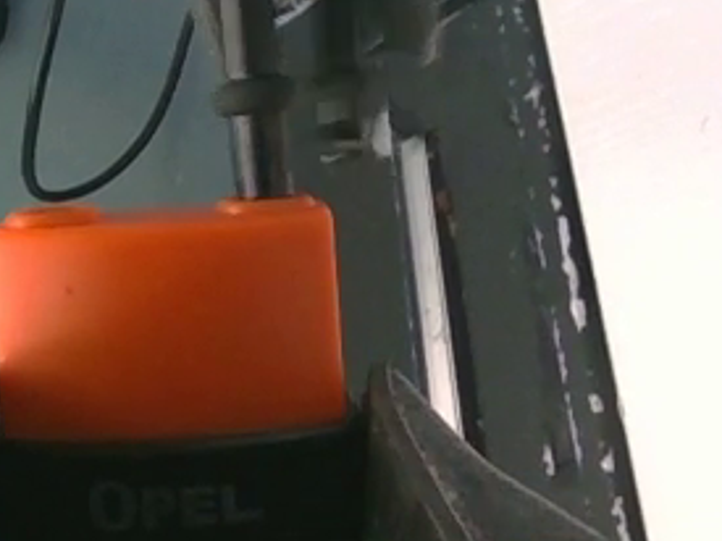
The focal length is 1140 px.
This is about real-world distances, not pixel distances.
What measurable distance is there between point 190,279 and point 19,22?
0.617 metres

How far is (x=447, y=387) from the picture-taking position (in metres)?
0.377

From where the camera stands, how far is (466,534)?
0.094 meters

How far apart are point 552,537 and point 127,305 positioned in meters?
0.055

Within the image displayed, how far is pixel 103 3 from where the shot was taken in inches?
24.46

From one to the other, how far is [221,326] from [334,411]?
0.65 inches

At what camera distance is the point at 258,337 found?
12.9 cm

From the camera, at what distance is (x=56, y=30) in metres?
0.648

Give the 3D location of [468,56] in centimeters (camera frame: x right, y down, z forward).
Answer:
(3.7, -7.8, 42.1)

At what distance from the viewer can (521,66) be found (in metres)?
0.403

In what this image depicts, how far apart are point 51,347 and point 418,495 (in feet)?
0.154

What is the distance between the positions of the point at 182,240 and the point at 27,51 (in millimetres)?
588

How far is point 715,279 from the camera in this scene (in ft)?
1.090

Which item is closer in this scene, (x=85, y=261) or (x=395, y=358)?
(x=85, y=261)

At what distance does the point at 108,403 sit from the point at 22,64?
0.586 m

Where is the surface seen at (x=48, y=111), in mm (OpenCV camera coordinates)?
(-179, -91, 627)

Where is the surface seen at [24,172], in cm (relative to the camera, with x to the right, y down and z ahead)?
(-18.8, -5.5, 61.2)

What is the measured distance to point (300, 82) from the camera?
0.148m

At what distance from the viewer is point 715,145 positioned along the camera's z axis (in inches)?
13.62

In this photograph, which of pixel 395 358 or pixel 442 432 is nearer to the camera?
pixel 442 432
